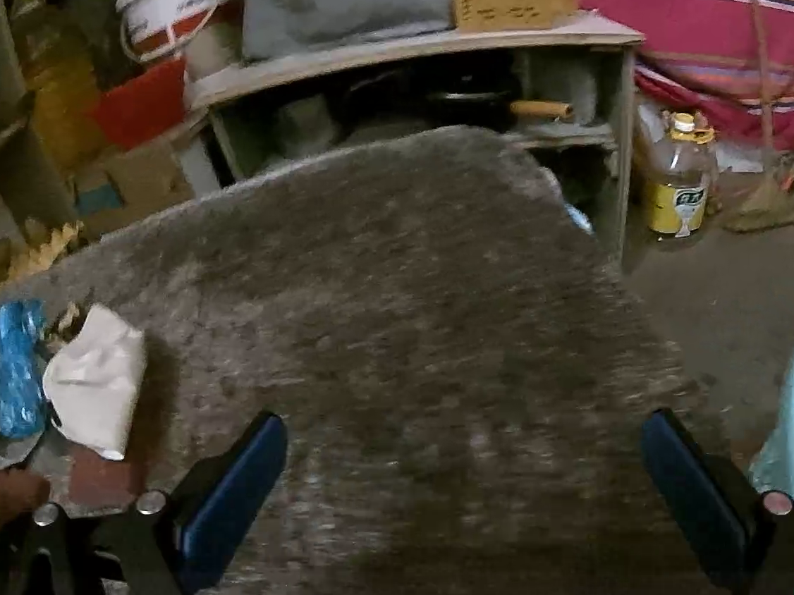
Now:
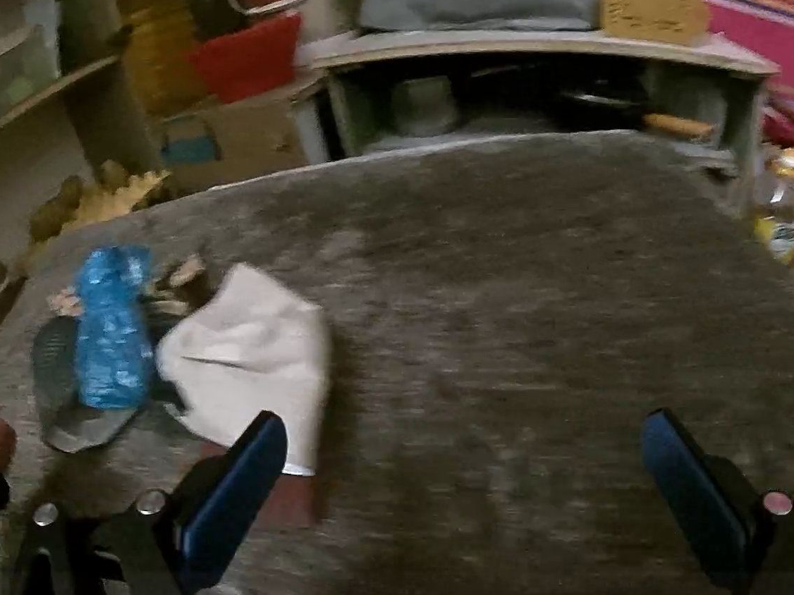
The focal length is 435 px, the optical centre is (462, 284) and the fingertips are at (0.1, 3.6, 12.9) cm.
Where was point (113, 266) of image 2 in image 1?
[16, 318]
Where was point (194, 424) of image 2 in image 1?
[68, 433]
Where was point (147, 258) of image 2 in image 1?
[38, 309]
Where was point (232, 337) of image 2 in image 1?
[83, 362]
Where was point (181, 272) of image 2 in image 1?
[65, 318]
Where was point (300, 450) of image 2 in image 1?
[118, 441]
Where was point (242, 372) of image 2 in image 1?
[87, 388]
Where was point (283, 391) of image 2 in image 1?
[111, 400]
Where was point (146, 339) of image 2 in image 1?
[38, 379]
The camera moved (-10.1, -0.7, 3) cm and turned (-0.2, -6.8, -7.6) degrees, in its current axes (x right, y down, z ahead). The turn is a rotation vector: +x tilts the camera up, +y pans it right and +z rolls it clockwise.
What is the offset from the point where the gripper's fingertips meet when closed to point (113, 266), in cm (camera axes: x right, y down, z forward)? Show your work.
Same point in image 1: (16, 318)
Lens distortion: too large to triangulate
Depth ≈ 19.4 cm
Right of the camera ≈ -20.5 cm
Down from the camera ≈ -1.1 cm
From the fingertips = (right, down, depth) − fingertips = (-20.5, -1.1, 19.4) − (0.1, 3.6, 12.9) = (-20.6, -4.7, 6.5) cm
Is that point where the fingertips would close? no
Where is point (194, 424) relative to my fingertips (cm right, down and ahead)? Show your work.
Same point in image 1: (68, 433)
Lens distortion: too large to triangulate
Depth ≈ 15.8 cm
Right of the camera ≈ -11.8 cm
Down from the camera ≈ 6.2 cm
From the fingertips = (right, down, depth) − fingertips = (-11.8, 6.2, 15.8) − (0.1, 3.6, 12.9) = (-11.9, 2.6, 2.9) cm
Is that point where the fingertips would close? no
